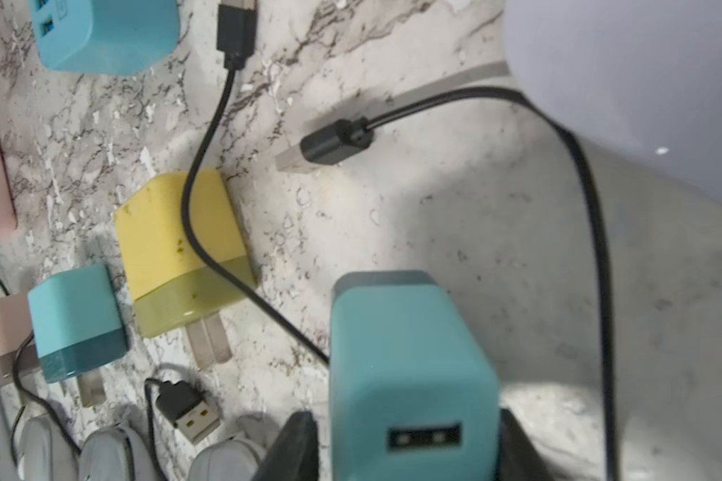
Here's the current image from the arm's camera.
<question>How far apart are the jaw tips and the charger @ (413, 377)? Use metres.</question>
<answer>0.030 metres</answer>
